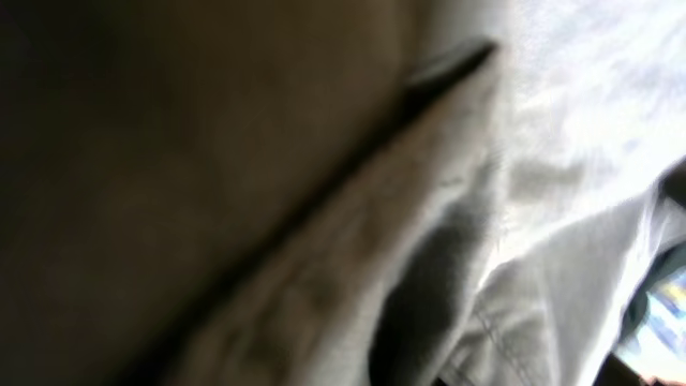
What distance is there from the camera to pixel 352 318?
4.20 inches
